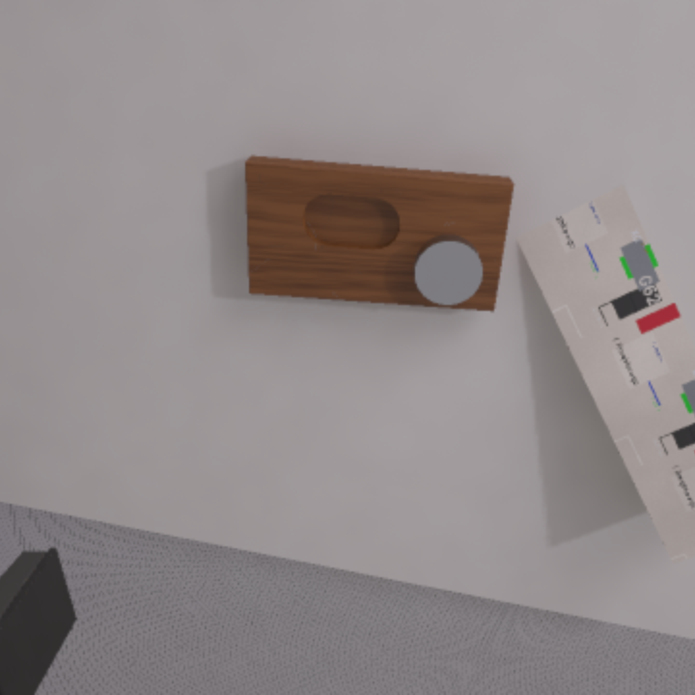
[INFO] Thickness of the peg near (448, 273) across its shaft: 26 millimetres
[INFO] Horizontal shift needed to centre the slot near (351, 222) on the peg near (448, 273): 41 millimetres
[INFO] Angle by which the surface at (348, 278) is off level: 0 deg
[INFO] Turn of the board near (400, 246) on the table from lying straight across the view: 2 deg
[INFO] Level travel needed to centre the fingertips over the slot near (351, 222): 20 millimetres
